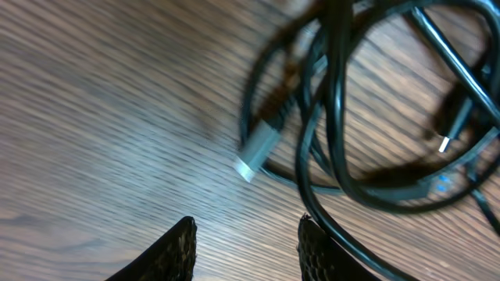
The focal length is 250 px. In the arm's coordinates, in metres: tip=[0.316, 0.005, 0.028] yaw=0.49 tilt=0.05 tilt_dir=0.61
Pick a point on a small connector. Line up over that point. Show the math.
Small connector: pixel (262, 141)
Going straight down, the gripper lands at: (245, 174)
Gap right in the image ~ 0.007 m
Gap up in the image ~ 0.024 m
Image right, in the arm's axes = (cos(yaw), sin(yaw)) = (cos(0.49), sin(0.49)) = (0.882, 0.471)
Image up, in the arm's axes = (-sin(yaw), cos(yaw)) = (-0.471, 0.882)
Move = gap right * image right + gap up * image up = 0.007 * (0.882, 0.471) + 0.024 * (-0.471, 0.882) = (-0.005, 0.024) m
Goal = tip + move = (0.316, 0.005) + (-0.005, 0.024) = (0.311, 0.029) m
Distance to move = sqrt((-0.005)**2 + 0.024**2) = 0.025 m
Lined up to begin with (within 0.02 m)? 0.025 >= 0.02, so no
